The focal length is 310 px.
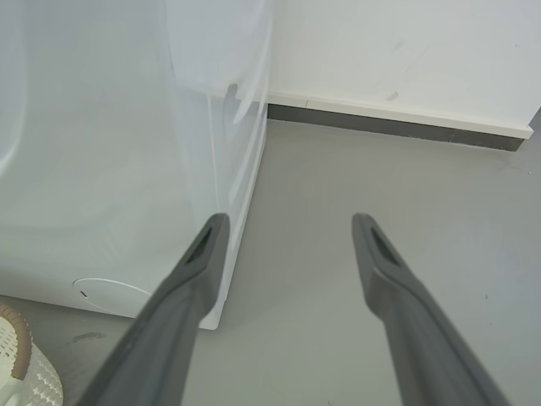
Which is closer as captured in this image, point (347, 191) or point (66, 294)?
point (66, 294)

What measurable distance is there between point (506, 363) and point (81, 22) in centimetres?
62.1

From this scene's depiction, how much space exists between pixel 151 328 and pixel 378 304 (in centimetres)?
5.9

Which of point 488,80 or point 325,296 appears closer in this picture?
point 325,296

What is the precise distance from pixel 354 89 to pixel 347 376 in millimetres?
654

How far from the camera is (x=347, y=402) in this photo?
15.72 inches

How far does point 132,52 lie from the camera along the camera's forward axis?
0.16 metres

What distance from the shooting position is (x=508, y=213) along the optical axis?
0.65 metres

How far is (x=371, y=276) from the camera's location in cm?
8.7

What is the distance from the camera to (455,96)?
747mm

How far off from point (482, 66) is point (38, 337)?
3.261 feet

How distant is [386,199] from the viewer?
2.192 feet

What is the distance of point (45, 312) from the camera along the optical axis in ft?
1.50

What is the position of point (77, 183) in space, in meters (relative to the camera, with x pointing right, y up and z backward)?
(-0.146, 0.014, -0.240)

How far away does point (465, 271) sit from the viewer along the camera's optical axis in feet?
1.79

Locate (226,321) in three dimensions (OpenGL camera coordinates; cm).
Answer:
(-6.6, -17.9, -47.1)

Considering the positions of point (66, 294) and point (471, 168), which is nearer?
point (66, 294)
